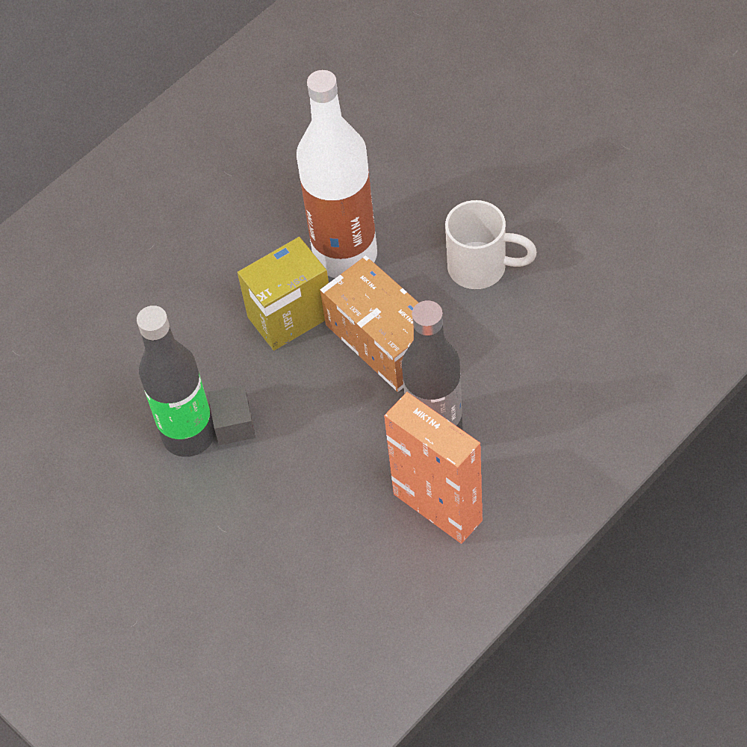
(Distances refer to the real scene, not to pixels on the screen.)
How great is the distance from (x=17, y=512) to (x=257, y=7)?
149.0 cm

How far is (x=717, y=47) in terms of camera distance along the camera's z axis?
214.3 cm

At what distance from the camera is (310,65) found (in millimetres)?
2172

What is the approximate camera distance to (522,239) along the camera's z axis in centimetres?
192.3

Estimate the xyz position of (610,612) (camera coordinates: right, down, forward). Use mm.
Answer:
(337, 340, 2433)

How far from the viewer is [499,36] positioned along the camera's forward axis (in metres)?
2.18

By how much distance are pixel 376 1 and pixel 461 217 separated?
16.32 inches

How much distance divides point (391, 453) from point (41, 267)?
538 millimetres

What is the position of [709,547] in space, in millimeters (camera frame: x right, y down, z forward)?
(486, 251, 2477)

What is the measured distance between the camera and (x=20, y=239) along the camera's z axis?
2.06 meters

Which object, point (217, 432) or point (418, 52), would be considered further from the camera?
point (418, 52)

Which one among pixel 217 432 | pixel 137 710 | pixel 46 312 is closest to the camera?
pixel 137 710

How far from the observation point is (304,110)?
2.13m

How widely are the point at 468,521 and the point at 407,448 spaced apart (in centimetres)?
12.1

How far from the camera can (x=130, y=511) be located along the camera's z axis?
72.90 inches

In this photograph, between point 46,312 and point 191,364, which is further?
point 46,312

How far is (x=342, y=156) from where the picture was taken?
5.985ft
